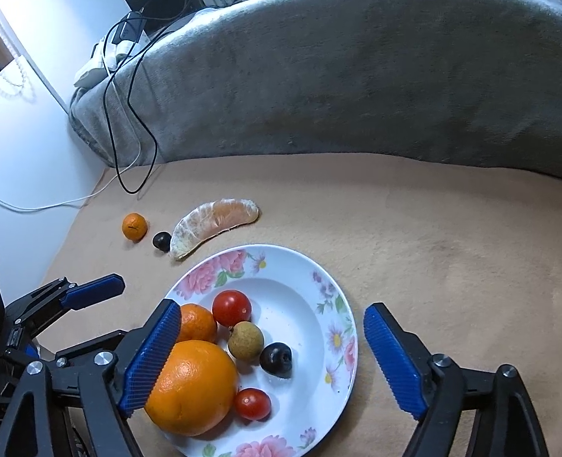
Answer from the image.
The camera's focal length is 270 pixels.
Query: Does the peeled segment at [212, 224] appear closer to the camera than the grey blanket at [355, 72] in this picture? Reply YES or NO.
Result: NO.
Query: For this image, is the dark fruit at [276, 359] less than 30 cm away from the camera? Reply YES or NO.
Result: YES.
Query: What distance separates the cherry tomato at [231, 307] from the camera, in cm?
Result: That's 19.6 cm.
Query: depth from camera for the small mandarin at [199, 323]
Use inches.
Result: 7.4 in, roughly.
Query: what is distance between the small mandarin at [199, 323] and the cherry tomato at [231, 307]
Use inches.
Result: About 1.1 in.
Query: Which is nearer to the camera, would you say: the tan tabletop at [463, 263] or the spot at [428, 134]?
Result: That's the tan tabletop at [463, 263].
